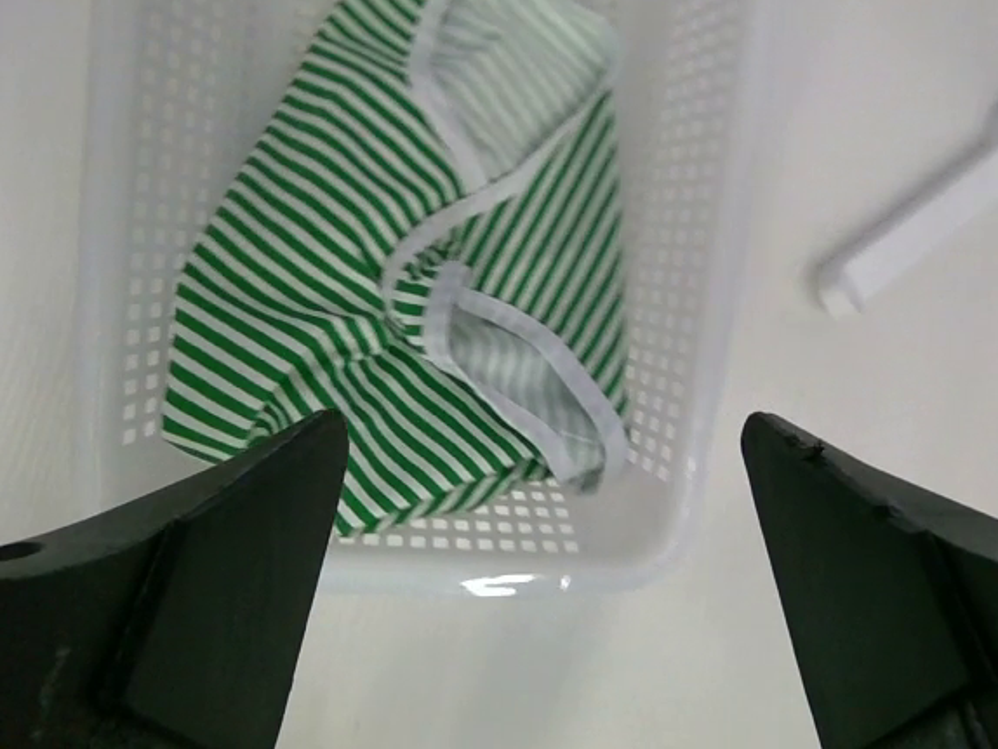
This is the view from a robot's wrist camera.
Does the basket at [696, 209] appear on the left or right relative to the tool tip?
Right.
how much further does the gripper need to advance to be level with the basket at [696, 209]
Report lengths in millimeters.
171 millimeters.
